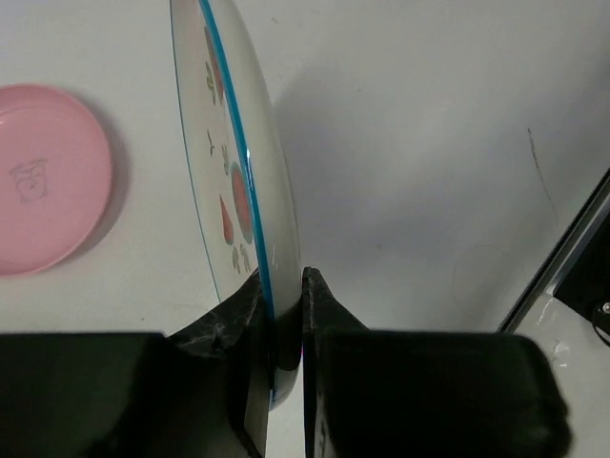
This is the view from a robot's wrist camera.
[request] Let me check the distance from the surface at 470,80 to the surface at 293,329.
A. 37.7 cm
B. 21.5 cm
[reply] A. 37.7 cm
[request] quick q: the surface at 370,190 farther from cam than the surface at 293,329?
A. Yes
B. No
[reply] A. Yes
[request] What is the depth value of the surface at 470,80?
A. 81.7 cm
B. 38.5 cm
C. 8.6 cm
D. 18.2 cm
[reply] B. 38.5 cm
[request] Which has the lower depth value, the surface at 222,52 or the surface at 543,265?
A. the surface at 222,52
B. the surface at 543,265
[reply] A. the surface at 222,52
